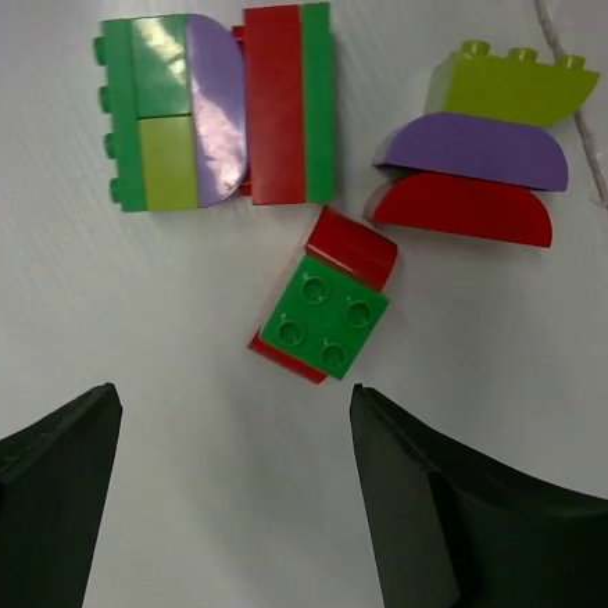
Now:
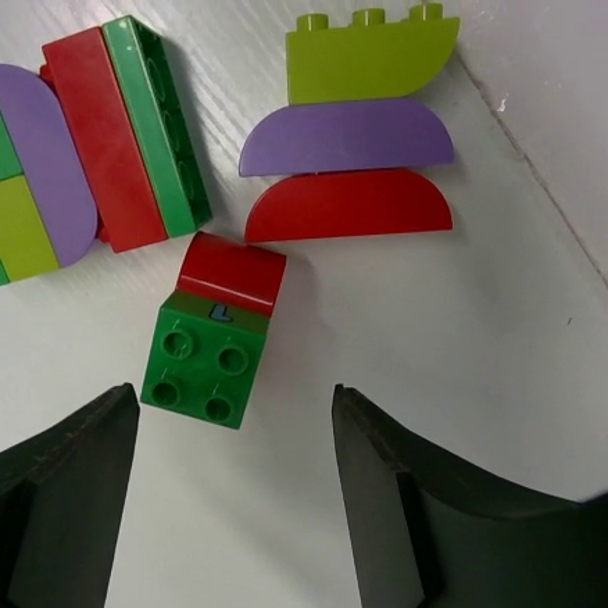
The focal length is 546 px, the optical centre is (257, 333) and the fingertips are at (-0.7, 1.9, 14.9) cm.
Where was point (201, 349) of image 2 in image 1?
[331, 299]
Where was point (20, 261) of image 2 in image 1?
[162, 193]
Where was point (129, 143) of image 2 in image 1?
[295, 111]
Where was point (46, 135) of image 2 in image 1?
[223, 86]
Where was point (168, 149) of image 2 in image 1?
[329, 123]
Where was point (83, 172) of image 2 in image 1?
[245, 128]
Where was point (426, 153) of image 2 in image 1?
[545, 178]
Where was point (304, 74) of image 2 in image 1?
[462, 87]
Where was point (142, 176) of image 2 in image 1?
[298, 142]
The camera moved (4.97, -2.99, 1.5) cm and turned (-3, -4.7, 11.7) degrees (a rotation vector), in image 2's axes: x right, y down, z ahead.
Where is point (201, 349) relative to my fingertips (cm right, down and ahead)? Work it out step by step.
Same point in image 1: (331, 299)
Lens distortion: small
With the camera's turn undone = (331, 299) rotated by (3, 4.7, -11.7) degrees = (366, 250)
Parallax in x = 366 - 201 = 165 px
Pixels from centre = 366 - 257 = 109 px
Depth = (focal length × move right - pixels from centre × move ahead) / parallax = (546 × 4.97 - 109 × 1.5) / 165 = (2713.62 - 163.5) / 165 = 2550.12 / 165 = 15.5 cm
Right of the camera = (x - centre x) × depth / focal length = (201 - 257) × 15.5 / 546 = -1.6 cm
Down from the camera = (y - centre y) × depth / focal length = (349 - 333) × 15.5 / 546 = 0.5 cm
Offset = (right, down, depth) - fingertips = (-1.6, 0.5, 15.5) - (-0.7, 1.9, 14.9) = (-0.9, -1.4, 0.6) cm
If I closed now, would that point be between the fingertips? maybe
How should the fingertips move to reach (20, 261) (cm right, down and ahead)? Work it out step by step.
Same point in image 1: (162, 193)
Lens distortion: small
With the camera's turn undone = (162, 193) rotated by (3, 4.7, -11.7) degrees = (177, 182)
Parallax in x = 177 - 20 = 157 px
Pixels from centre = 177 - 257 = -80 px
Depth = (focal length × move right - pixels from centre × move ahead) / parallax = (546 × 4.97 - (-80) × 1.5) / 157 = (2713.62 - (-120)) / 157 = 2833.62 / 157 = 18.0 cm
Right of the camera = (x - centre x) × depth / focal length = (20 - 257) × 18.0 / 546 = -7.8 cm
Down from the camera = (y - centre y) × depth / focal length = (261 - 333) × 18.0 / 546 = -2.4 cm
Offset = (right, down, depth) - fingertips = (-7.8, -2.4, 18.0) - (-0.7, 1.9, 14.9) = (-7.1, -4.3, 3.1) cm
If I closed now, would that point be between the fingertips? no
